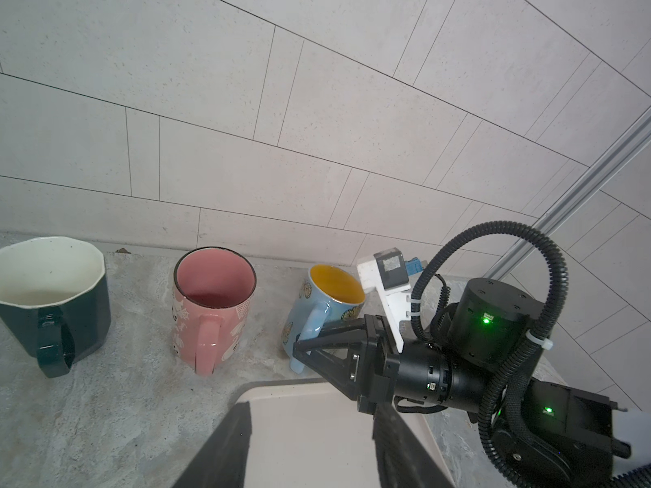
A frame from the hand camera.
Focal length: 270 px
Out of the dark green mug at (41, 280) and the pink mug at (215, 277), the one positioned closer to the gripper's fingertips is the pink mug.
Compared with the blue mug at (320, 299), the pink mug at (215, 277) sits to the left in the photo.
